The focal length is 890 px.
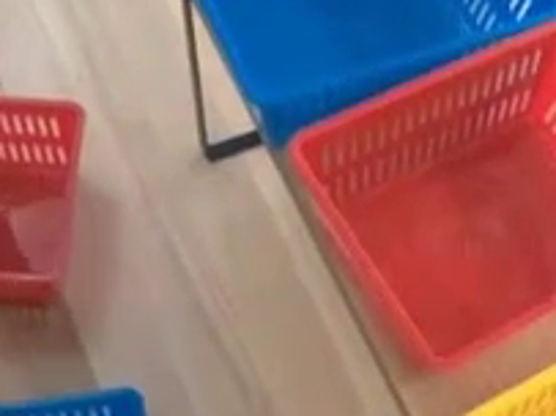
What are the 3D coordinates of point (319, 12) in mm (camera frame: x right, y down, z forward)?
(23, -97, 465)

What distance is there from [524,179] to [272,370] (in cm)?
19.1

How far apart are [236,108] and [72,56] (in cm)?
11.2

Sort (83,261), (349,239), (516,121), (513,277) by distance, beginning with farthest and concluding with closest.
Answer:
(83,261), (516,121), (513,277), (349,239)

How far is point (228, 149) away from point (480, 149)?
0.674ft

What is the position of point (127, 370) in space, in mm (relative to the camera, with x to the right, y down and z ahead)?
(-84, 94, 516)

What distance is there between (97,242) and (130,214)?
26mm

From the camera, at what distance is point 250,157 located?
23.15 inches

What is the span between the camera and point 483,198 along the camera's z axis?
0.41 metres

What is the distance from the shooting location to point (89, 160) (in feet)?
1.91

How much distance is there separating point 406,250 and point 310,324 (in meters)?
0.15

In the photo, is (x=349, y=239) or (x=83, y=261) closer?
(x=349, y=239)

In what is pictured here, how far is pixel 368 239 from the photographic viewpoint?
402 millimetres

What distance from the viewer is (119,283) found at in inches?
21.35

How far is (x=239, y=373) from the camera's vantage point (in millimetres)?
517

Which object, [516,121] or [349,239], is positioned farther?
[516,121]

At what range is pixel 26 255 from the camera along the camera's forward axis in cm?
54.7

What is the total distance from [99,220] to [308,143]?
232 mm

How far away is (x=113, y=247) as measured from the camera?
0.55 metres

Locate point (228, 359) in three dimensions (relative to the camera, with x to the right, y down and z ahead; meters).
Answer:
(-0.027, 0.089, 0.521)

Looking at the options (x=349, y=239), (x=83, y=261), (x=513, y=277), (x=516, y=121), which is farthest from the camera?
(x=83, y=261)

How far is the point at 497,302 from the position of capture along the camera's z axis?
38.5cm
